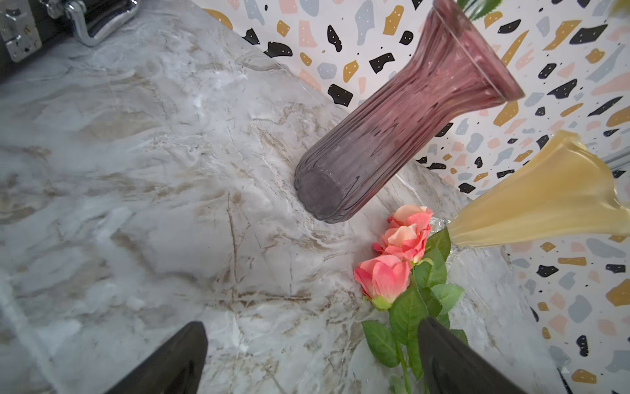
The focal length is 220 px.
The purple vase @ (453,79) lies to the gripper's right.
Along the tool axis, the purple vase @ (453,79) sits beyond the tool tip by 12.1 cm.
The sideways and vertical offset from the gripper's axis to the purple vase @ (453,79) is 10.5 cm to the right and 9.2 cm up.
